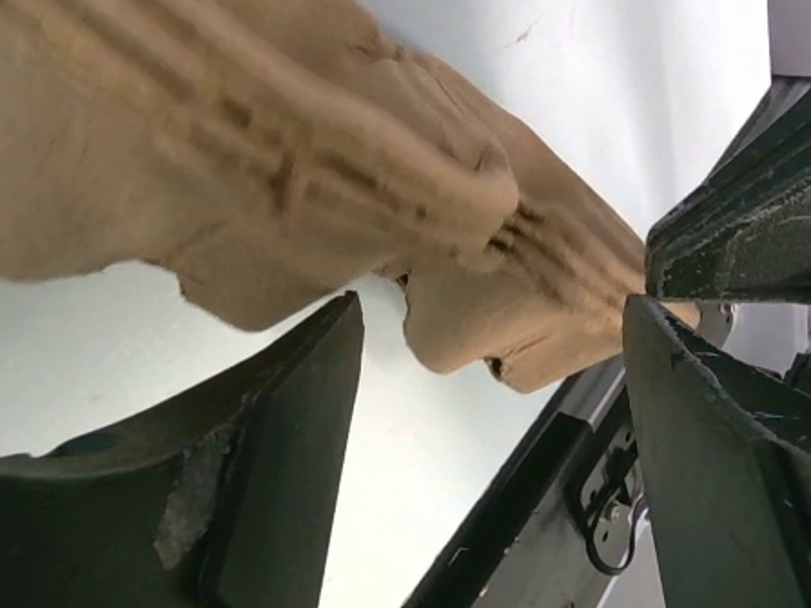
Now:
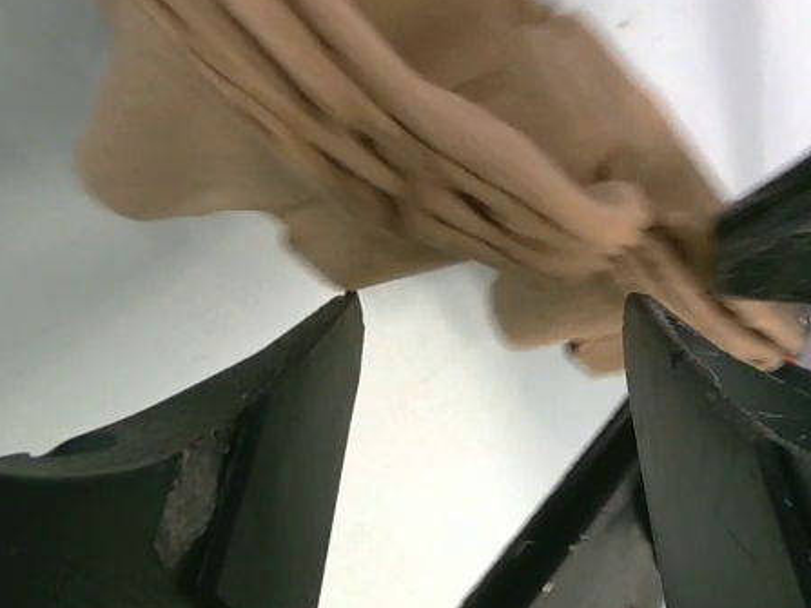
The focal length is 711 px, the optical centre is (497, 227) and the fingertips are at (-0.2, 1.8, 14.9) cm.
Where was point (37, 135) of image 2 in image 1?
out of view
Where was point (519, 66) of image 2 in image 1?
[383, 88]
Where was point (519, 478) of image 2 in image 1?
[450, 488]
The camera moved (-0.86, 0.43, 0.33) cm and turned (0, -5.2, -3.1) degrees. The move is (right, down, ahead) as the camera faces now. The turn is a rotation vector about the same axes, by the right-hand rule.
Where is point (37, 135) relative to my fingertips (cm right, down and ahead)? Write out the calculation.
Match in image 1: out of view, so can't triangulate
Depth: about 13.4 cm
Right of the camera = (x - centre x) * depth / focal length = (37 - 497) * 13.4 / 711 = -8.7 cm
Down from the camera = (y - centre y) * depth / focal length = (135 - 227) * 13.4 / 711 = -1.7 cm
Offset = (right, down, depth) - fingertips = (-8.7, -1.7, 13.4) - (-0.2, 1.8, 14.9) = (-8.5, -3.5, -1.5) cm
Between the fingers? no
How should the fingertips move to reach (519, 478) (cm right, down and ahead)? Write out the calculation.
Match in image 1: (450, 488)
Lens distortion: small, but the shift is too small to rely on once the turn is undone
Depth: about 28.2 cm
Right of the camera = (x - centre x) * depth / focal length = (519 - 497) * 28.2 / 711 = 0.9 cm
Down from the camera = (y - centre y) * depth / focal length = (478 - 227) * 28.2 / 711 = 10.0 cm
Offset = (right, down, depth) - fingertips = (0.9, 10.0, 28.2) - (-0.2, 1.8, 14.9) = (1.1, 8.2, 13.3) cm
Between the fingers? no
